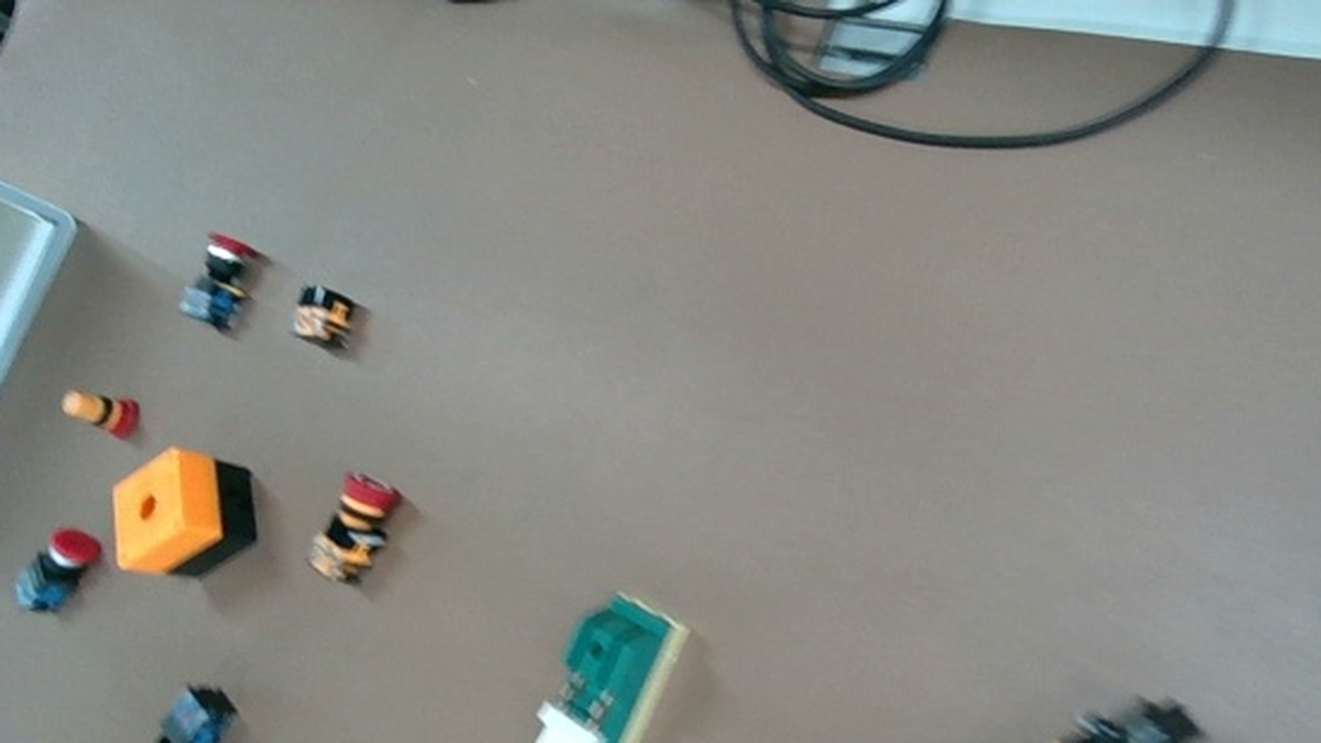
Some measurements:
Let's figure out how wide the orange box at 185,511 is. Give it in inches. 4.0 inches
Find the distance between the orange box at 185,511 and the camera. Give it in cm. 69.7 centimetres
